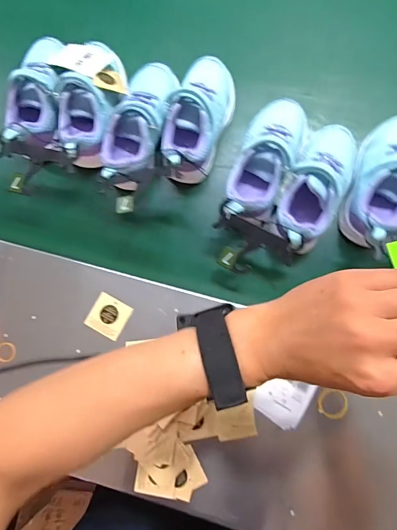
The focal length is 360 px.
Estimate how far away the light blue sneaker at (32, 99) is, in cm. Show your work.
Edges: (44, 37), (30, 141)
Real size parallel to the image plane ≈ 13.7 cm
Size in the image = √((44 − 30)² + (141 − 37)²) = 105 px
Distance = focal length × real size / size in the image = 360 × 13.7 / 105 = 47.0 cm
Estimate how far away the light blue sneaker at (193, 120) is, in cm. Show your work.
Edges: (221, 61), (172, 180)
Real size parallel to the image plane ≈ 16.2 cm
Size in the image = √((221 − 172)² + (180 − 61)²) = 129 px
Distance = focal length × real size / size in the image = 360 × 16.2 / 129 = 45.2 cm
